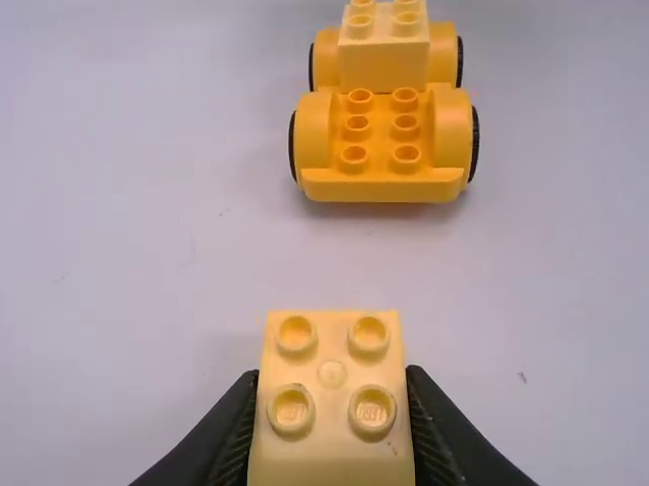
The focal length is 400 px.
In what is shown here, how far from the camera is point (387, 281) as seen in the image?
0.122m

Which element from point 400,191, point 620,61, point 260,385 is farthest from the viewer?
point 620,61

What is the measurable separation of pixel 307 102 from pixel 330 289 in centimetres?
6.2

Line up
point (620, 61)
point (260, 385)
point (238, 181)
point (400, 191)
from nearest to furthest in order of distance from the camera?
point (260, 385) → point (400, 191) → point (238, 181) → point (620, 61)

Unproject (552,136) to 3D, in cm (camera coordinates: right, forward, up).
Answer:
(9.0, 15.5, 4.2)

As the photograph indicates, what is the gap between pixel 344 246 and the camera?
132 millimetres

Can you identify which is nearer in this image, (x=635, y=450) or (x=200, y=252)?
(x=635, y=450)

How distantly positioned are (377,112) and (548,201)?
2.62 inches

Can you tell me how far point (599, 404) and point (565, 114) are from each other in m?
0.120

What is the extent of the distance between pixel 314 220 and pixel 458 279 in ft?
0.172

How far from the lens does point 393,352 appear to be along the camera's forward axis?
8.9 centimetres

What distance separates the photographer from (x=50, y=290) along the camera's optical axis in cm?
13.4

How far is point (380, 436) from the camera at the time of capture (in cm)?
7.6

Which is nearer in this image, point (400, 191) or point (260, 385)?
point (260, 385)

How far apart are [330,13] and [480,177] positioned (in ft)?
0.521

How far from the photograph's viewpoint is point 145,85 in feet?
0.690

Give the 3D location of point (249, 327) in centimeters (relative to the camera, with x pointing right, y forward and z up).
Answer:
(-2.2, 11.8, -2.5)

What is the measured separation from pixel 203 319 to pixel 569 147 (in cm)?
14.7

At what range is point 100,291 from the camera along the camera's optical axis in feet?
0.431

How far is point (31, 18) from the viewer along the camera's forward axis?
0.283 metres

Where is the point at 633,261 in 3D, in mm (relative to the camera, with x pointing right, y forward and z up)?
(94, 118, -6)

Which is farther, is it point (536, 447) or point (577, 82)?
point (577, 82)

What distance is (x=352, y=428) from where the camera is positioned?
0.257 feet
